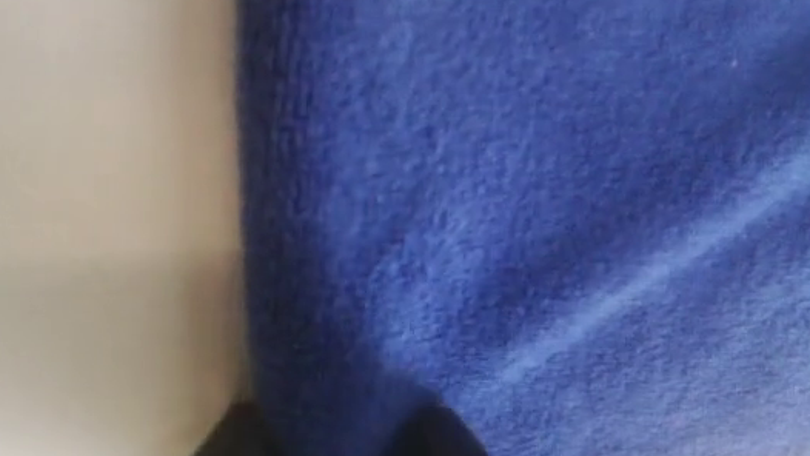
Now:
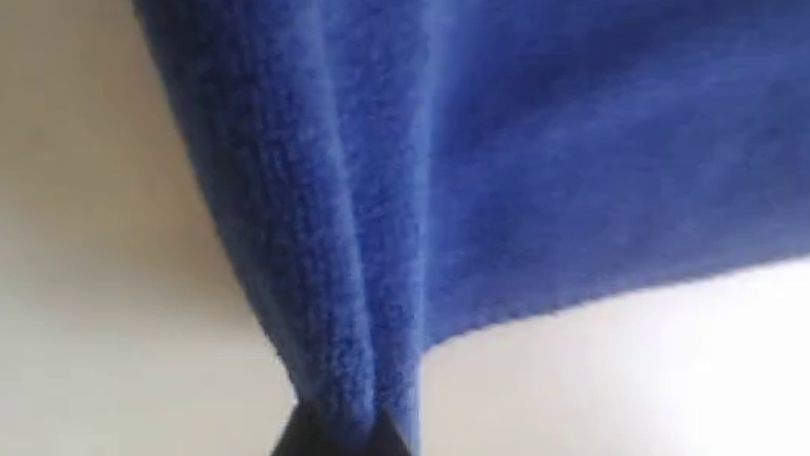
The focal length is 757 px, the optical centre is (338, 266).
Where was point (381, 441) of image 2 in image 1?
on the gripper
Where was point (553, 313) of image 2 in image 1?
out of view
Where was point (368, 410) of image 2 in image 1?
on the gripper
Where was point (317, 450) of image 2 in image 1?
on the gripper
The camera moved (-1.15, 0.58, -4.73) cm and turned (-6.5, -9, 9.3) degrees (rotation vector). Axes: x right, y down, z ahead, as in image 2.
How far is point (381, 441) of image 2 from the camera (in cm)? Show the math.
Same point in image 1: it moves with the camera, so can't triangulate
Depth ≈ 10.2 cm
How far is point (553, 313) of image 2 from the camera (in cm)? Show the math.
Same point in image 1: out of view, so can't triangulate
Depth ≈ 18.6 cm
